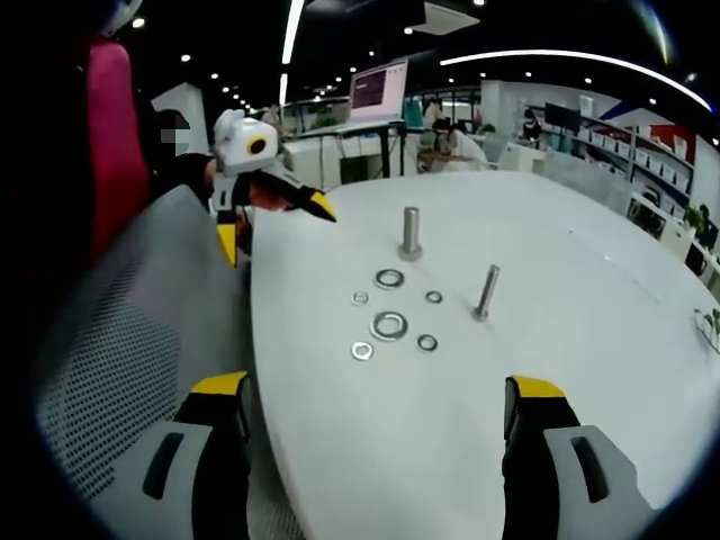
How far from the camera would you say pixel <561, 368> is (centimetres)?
15.5
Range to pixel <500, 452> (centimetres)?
11.4
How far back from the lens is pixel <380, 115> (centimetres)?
71.2
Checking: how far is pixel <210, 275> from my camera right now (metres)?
0.237
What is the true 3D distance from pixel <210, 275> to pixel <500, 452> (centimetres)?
32.6
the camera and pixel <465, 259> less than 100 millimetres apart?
No
